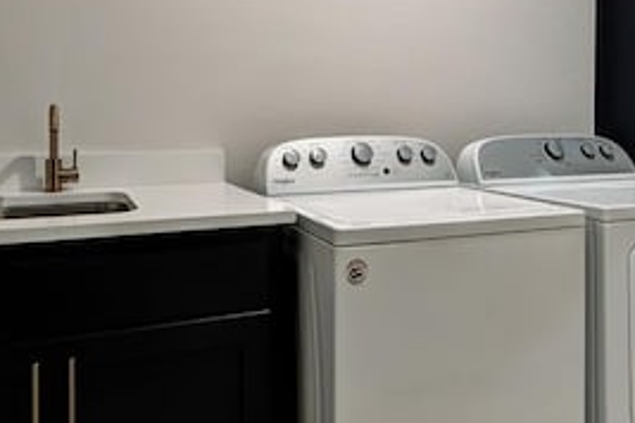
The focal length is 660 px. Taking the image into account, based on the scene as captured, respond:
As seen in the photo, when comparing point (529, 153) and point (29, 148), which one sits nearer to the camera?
point (29, 148)

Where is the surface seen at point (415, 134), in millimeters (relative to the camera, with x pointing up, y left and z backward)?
(289, -350, -2373)

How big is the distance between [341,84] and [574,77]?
1.06 meters

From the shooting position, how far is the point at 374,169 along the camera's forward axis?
2080mm

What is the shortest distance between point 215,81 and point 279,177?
0.39 metres

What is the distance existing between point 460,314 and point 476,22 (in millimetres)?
1344

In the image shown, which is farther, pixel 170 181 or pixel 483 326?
pixel 170 181

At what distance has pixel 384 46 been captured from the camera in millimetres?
2290

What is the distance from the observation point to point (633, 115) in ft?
8.27

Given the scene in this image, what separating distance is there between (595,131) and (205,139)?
1.64 metres

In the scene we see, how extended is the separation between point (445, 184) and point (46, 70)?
4.20ft

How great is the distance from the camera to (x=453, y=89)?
95.7 inches

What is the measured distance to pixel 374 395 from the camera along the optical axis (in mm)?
1484

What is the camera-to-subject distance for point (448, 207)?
1.76 meters

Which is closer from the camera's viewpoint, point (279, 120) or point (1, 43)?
point (1, 43)

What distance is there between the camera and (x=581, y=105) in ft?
8.83

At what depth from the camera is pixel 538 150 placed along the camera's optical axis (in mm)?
2315

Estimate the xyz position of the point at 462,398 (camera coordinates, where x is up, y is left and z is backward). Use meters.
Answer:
(-0.41, -0.33, -1.57)

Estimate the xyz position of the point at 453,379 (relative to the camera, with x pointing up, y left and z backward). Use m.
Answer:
(-0.37, -0.30, -1.55)

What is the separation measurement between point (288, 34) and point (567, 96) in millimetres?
1227

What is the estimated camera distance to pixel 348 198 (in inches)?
76.5

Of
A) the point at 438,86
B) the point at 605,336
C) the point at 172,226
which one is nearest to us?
the point at 172,226

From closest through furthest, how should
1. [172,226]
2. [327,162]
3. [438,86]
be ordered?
[172,226], [327,162], [438,86]
